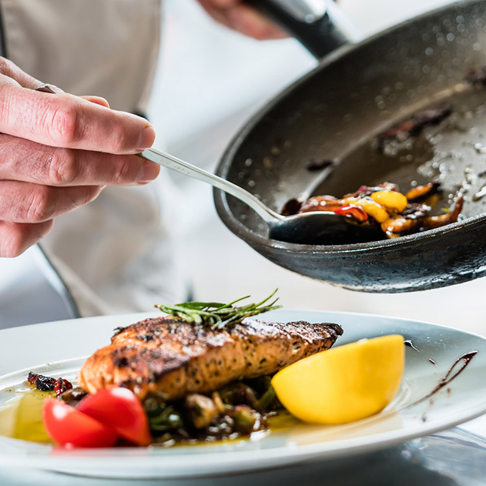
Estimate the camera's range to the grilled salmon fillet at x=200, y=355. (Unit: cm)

52.2 centimetres

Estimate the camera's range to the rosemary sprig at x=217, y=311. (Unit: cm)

56.9 centimetres

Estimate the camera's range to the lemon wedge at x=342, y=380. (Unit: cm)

49.1 centimetres

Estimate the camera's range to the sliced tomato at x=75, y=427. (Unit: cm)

47.0 centimetres

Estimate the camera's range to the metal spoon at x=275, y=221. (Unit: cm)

63.0 centimetres

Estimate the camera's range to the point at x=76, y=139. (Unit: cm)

53.7 centimetres

